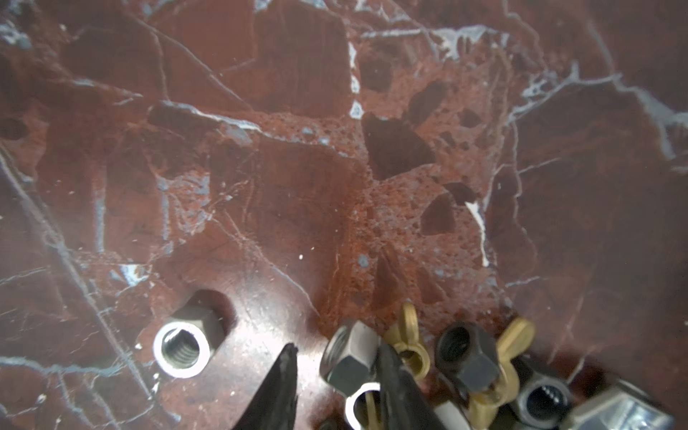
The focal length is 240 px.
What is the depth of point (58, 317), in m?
0.11
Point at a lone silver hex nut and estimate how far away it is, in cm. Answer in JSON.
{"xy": [182, 350], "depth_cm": 10.7}
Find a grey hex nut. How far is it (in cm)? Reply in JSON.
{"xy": [350, 359], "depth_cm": 8.7}
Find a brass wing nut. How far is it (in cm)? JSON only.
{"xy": [407, 348], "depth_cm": 9.7}
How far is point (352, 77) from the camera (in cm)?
9.8
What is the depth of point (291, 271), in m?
0.11
